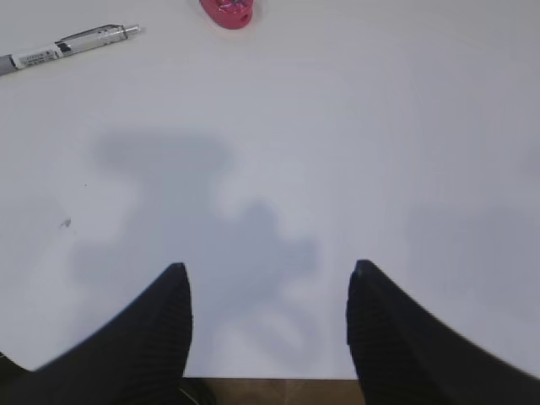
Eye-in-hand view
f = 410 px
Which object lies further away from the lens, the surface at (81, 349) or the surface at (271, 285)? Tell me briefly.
The surface at (271, 285), it's more distant.
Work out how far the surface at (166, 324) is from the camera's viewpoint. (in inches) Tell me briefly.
I'd estimate 3.7 inches.
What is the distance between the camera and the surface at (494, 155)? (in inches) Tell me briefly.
About 13.0 inches.
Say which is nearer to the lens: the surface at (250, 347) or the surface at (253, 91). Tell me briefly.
Closer: the surface at (250, 347)
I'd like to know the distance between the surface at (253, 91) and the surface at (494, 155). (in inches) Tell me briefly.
Approximately 7.8 inches.
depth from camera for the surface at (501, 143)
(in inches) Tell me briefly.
The camera is 13.1 inches from the surface at (501, 143).
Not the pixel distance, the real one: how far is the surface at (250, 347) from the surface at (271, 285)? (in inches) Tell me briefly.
Looks like 1.7 inches.
